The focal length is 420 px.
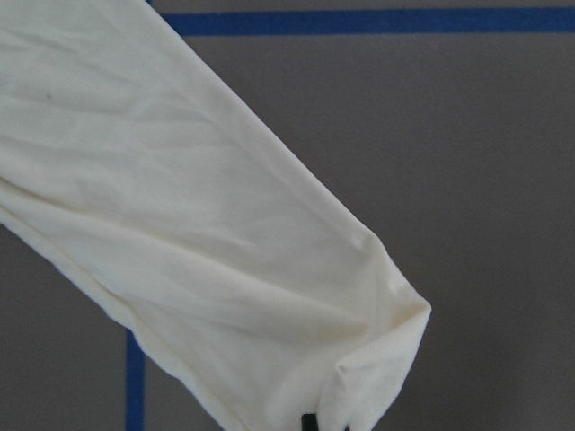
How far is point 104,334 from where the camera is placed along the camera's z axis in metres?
0.202

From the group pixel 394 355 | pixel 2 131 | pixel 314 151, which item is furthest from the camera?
pixel 2 131

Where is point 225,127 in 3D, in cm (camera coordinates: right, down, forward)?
(-2.9, -3.9, 18.9)

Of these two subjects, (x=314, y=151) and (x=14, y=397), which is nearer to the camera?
(x=314, y=151)

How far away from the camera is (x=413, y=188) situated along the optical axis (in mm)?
179

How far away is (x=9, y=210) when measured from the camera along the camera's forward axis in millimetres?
206

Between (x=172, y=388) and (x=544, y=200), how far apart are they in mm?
186

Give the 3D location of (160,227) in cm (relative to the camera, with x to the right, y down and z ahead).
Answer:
(-6.0, 0.6, 19.5)

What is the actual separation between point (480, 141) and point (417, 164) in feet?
0.089

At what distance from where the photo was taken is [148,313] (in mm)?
198

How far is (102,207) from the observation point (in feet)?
0.654

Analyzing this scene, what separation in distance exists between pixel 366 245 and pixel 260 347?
6.7 cm

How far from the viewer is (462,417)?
179 millimetres

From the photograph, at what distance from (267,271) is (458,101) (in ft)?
0.362

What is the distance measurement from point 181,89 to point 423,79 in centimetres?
10.7

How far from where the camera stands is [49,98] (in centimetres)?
20.1

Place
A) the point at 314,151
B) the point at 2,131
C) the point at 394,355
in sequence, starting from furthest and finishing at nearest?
the point at 2,131
the point at 314,151
the point at 394,355

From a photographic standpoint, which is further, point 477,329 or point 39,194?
point 39,194

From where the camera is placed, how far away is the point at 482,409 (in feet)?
0.585

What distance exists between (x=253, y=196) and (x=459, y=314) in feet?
0.339

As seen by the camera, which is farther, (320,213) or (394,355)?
(320,213)

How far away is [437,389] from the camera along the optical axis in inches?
7.10

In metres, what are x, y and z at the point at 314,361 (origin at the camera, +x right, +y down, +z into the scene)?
(0.012, 0.065, 0.182)
